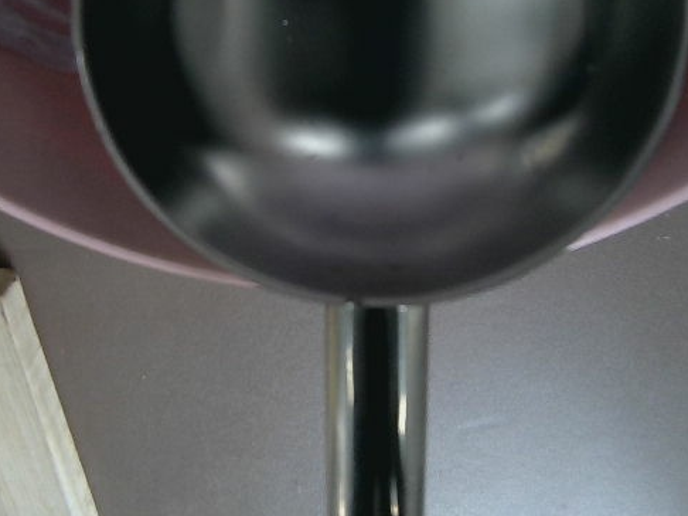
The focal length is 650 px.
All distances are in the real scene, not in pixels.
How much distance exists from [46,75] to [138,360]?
132 mm

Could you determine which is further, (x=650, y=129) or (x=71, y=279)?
(x=71, y=279)

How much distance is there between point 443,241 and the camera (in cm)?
11.8

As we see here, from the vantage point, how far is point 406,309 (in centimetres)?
10.9

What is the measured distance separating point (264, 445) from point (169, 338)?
69 millimetres

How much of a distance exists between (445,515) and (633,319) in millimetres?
130

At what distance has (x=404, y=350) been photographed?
108 mm

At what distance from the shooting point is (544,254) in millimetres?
114

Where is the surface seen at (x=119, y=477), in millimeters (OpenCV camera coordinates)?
(-99, 96, 287)

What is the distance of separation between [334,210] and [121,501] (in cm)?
23.5

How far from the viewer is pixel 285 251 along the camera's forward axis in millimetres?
115

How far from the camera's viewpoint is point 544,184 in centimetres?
11.7

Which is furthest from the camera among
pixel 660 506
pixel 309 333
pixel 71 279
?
pixel 660 506

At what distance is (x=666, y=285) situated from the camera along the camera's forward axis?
0.828ft

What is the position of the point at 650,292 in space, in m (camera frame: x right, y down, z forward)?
(0.115, 0.013, 0.254)

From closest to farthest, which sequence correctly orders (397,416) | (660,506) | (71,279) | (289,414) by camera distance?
(397,416) < (71,279) < (289,414) < (660,506)

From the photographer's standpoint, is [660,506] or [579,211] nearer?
[579,211]

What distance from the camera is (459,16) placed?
0.385 feet

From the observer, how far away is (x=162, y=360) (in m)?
0.253

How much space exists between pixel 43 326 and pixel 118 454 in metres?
0.072

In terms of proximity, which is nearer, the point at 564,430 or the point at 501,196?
the point at 501,196

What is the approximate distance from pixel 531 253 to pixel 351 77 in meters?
0.045

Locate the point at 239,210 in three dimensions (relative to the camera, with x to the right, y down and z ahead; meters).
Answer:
(-0.019, -0.009, 0.117)
